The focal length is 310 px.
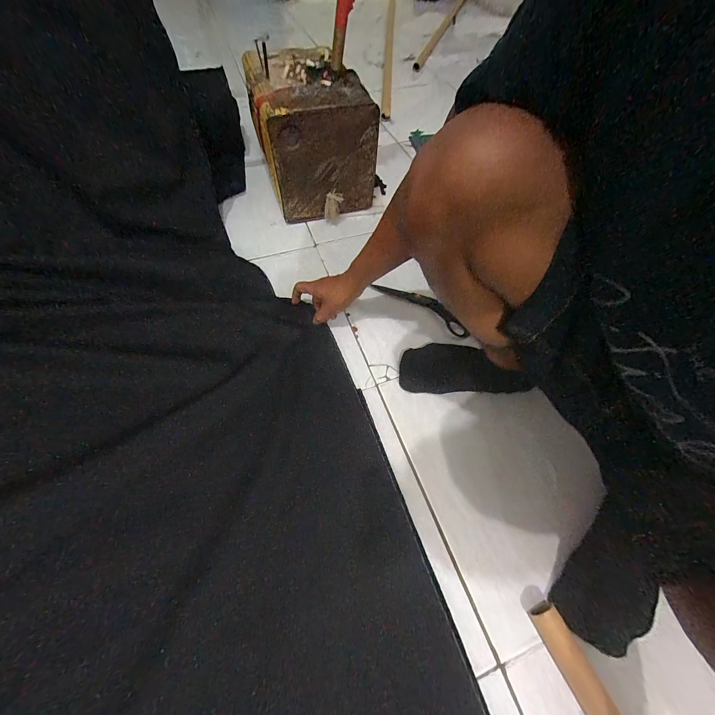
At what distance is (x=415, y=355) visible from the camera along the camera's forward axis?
0.586 metres

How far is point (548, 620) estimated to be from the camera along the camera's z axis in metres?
0.394

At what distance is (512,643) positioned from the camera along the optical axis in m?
0.387

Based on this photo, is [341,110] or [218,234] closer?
[341,110]

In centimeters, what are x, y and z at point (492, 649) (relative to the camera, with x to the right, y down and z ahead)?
(17.0, 36.7, 38.5)

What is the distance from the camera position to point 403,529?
1.472ft

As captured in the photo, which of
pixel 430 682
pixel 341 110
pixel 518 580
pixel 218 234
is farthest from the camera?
pixel 218 234

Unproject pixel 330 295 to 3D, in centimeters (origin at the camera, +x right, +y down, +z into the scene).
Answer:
(-4.8, -10.8, 53.6)

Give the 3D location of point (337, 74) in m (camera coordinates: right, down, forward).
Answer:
(-0.041, -0.592, 0.643)

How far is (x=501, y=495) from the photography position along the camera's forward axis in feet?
1.553

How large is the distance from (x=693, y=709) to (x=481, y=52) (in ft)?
7.857

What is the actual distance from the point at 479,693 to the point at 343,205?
0.900 m

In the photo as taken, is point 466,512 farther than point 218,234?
No

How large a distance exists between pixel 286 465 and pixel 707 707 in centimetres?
57.3

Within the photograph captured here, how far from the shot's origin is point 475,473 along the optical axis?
1.598 ft

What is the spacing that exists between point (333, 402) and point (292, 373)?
95 millimetres

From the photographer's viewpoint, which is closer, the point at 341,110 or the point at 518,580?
the point at 518,580

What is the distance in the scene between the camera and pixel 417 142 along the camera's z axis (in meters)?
1.024

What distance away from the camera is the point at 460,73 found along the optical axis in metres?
1.532

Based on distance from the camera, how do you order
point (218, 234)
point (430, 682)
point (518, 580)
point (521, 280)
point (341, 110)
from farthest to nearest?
point (218, 234)
point (341, 110)
point (518, 580)
point (430, 682)
point (521, 280)

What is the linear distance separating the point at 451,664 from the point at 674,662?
26.6 cm

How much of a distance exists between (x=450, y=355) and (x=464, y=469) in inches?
7.94

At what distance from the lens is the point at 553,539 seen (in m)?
0.444
